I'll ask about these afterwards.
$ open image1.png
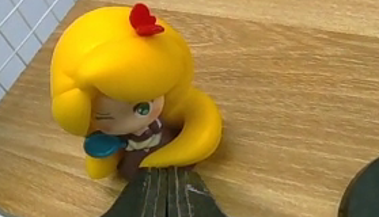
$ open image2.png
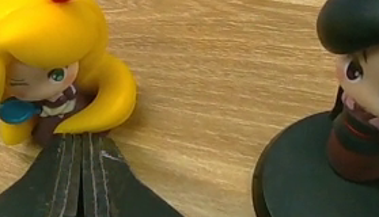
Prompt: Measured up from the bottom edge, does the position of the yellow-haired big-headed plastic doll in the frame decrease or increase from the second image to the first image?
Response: decrease

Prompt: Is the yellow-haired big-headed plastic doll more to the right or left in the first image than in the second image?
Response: right

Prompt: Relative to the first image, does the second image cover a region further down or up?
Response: down

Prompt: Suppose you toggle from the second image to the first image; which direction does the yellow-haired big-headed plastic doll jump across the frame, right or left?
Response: right

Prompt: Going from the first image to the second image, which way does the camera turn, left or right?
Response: right

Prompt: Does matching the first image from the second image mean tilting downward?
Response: no

